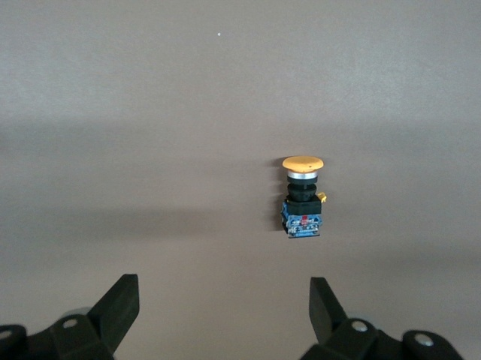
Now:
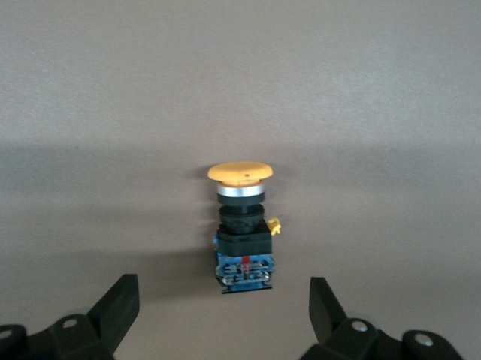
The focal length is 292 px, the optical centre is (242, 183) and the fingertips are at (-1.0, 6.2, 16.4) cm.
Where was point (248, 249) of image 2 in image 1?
[306, 211]
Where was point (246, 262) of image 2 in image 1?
[305, 219]
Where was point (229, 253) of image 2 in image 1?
[295, 213]
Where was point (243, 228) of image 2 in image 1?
[303, 198]
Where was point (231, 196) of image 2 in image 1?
[297, 178]
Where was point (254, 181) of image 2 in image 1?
[313, 169]
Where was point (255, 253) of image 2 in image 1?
[310, 213]
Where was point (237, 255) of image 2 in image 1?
[299, 214]
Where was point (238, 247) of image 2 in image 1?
[300, 209]
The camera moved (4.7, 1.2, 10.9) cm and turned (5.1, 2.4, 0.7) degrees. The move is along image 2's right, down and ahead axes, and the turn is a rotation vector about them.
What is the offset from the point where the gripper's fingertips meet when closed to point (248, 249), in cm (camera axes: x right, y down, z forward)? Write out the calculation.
Same point in image 1: (306, 211)
Lens distortion: small
Corrected for the turn = (306, 211) rotated by (-5.1, -2.4, -0.7) degrees = (294, 236)
Disparity in x = 294 − 248 = 46 px
Pixels from centre = 294 − 242 = 52 px
Depth = (focal length × move right − pixels from centre × move ahead) / disparity = (292 × 4.7 − 52 × 10.9) / 46 = (1372.4 − 566.8) / 46 = 805.6 / 46 = 17.5 cm
Right of the camera = (x − centre x) × depth / focal length = (248 − 242) × 17.5 / 292 = 0.4 cm
Down from the camera = (y − centre y) × depth / focal length = (249 − 183) × 17.5 / 292 = 4.0 cm
Offset = (right, down, depth) − fingertips = (0.4, 4.0, 17.5) − (-1.0, 6.2, 16.4) = (1.4, -2.2, 1.1) cm
Is that point where the fingertips would close? no
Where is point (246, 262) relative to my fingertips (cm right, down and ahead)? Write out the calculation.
Same point in image 1: (305, 219)
Lens distortion: small
Corrected for the turn = (305, 219) rotated by (-5.1, -2.4, -0.7) degrees = (294, 245)
Disparity in x = 294 − 246 = 48 px
Pixels from centre = 294 − 242 = 52 px
Depth = (focal length × move right − pixels from centre × move ahead) / disparity = (292 × 4.7 − 52 × 10.9) / 48 = (1372.4 − 566.8) / 48 = 805.6 / 48 = 16.8 cm
Right of the camera = (x − centre x) × depth / focal length = (246 − 242) × 16.8 / 292 = 0.2 cm
Down from the camera = (y − centre y) × depth / focal length = (262 − 183) × 16.8 / 292 = 4.5 cm
Offset = (right, down, depth) − fingertips = (0.2, 4.5, 16.8) − (-1.0, 6.2, 16.4) = (1.2, -1.7, 0.4) cm
Is that point where the fingertips would close? maybe
